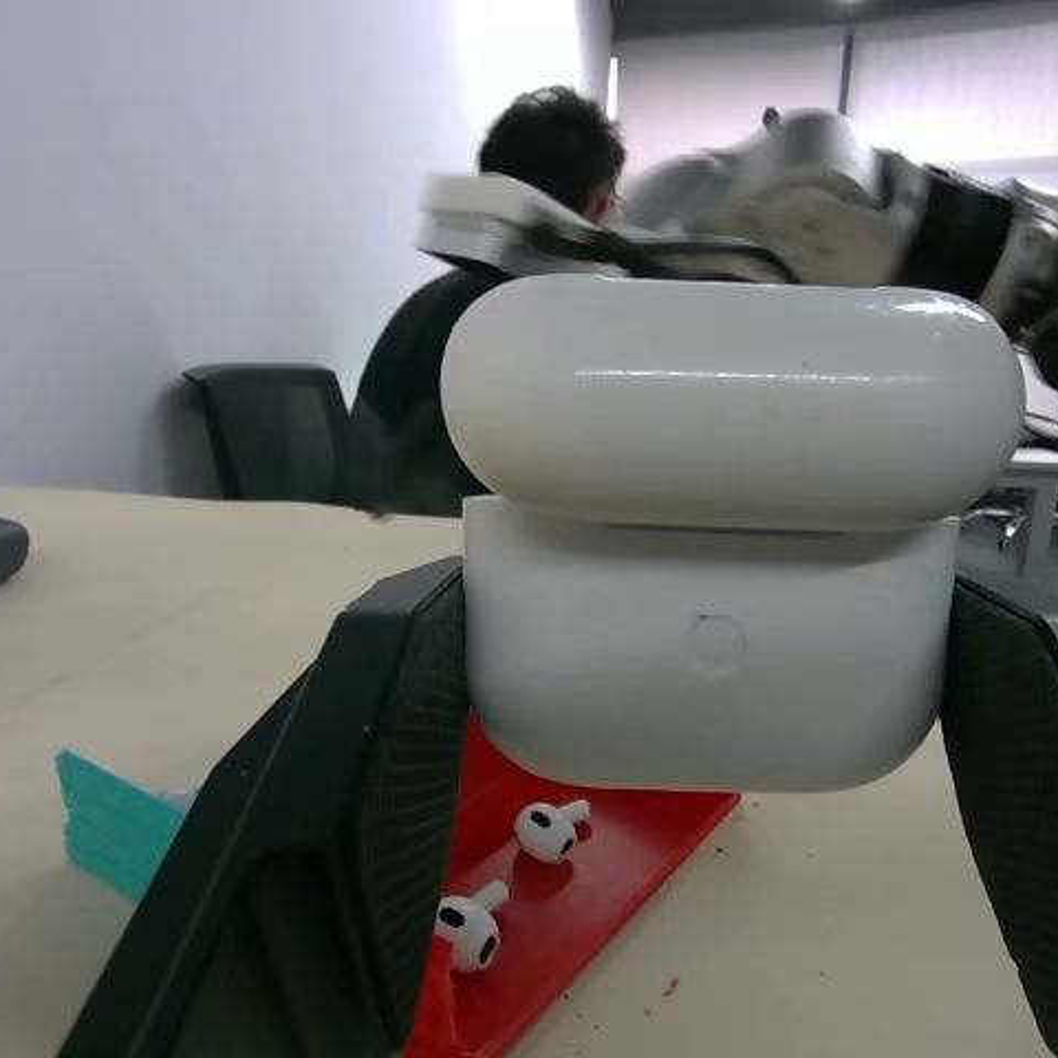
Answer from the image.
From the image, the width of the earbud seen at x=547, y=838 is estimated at two centimetres.
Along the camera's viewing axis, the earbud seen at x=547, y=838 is twenty-eight centimetres out.
